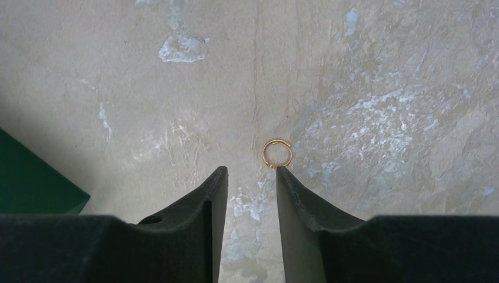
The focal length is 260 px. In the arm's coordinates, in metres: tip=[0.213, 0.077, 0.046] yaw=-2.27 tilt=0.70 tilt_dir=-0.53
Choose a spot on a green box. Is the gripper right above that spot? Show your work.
Green box: at (37, 191)
Going straight down, the gripper lands at: (259, 155)
Error right in the picture ≈ -0.162 m
Error up in the picture ≈ -0.026 m
Picture right, in the arm's axes = (cos(yaw), sin(yaw)) = (cos(-2.27), sin(-2.27)) = (-0.644, -0.765)
Picture up, in the arm's axes = (-sin(yaw), cos(yaw)) = (0.765, -0.644)
Move = error right * picture right + error up * picture up = -0.162 * (-0.644, -0.765) + (-0.026) * (0.765, -0.644) = (0.084, 0.141) m
Goal = tip + move = (0.213, 0.077) + (0.084, 0.141) = (0.297, 0.218) m
Length of the move = sqrt(0.084^2 + 0.141^2) = 0.164 m
Lined up (within 0.02 m)? 0.164 >= 0.02, so no
